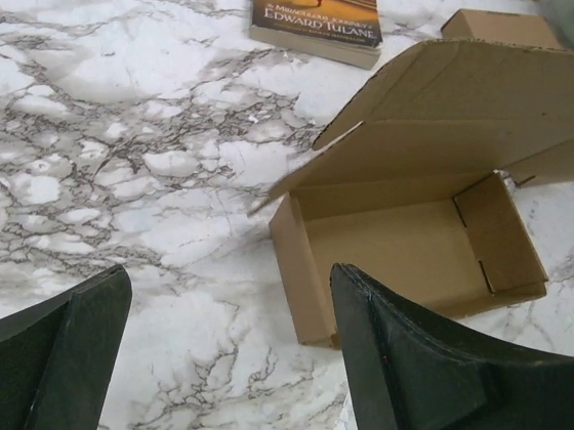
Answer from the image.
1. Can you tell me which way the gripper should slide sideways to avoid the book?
left
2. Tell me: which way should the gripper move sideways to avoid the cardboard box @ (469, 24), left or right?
left
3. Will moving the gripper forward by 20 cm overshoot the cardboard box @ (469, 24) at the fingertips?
No
